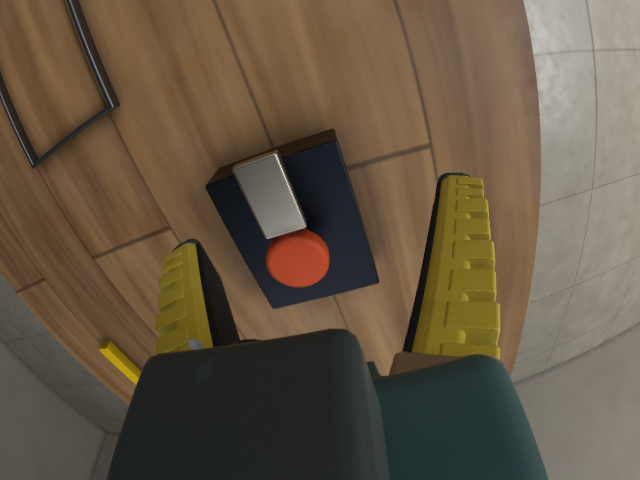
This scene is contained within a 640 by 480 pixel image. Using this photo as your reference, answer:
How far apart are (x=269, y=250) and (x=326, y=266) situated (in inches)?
1.59

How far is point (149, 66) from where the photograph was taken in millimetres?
197

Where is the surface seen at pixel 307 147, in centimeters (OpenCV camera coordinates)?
(-0.8, -6.2, 21.0)

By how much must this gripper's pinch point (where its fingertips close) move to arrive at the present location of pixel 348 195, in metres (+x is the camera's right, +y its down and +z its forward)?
(0.020, -0.028, 0.082)

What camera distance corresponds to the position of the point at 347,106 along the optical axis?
8.76 inches

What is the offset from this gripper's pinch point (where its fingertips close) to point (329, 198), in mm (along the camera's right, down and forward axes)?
(7, -26, 83)

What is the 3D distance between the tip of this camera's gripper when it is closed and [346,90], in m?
0.130

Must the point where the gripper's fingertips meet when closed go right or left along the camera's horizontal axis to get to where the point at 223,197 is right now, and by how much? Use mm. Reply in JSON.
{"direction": "left", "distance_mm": 70}

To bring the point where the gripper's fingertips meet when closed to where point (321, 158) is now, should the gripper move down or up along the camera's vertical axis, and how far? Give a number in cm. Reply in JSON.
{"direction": "up", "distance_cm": 5.1}

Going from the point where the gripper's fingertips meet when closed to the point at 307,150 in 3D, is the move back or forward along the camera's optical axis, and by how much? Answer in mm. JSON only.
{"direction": "forward", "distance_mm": 64}

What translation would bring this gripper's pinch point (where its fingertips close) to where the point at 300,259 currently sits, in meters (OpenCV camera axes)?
(-0.013, 0.016, 0.073)

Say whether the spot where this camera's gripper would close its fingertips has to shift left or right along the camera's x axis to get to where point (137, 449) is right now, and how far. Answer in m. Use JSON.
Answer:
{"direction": "left", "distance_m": 0.021}

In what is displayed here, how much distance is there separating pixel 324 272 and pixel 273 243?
41mm

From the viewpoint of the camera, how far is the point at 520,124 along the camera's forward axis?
22.5 cm

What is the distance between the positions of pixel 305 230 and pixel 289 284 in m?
0.042

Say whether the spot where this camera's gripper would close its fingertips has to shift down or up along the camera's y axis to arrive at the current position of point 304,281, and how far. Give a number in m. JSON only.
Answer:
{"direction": "down", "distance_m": 0.033}

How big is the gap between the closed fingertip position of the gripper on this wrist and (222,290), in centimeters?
5.1

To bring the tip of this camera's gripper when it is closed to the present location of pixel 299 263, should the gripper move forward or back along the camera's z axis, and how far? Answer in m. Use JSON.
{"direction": "forward", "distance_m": 0.075}

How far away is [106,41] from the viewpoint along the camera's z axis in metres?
0.181

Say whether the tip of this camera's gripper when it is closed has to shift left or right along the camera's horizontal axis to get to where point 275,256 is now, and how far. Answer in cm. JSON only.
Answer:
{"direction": "left", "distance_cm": 3.0}
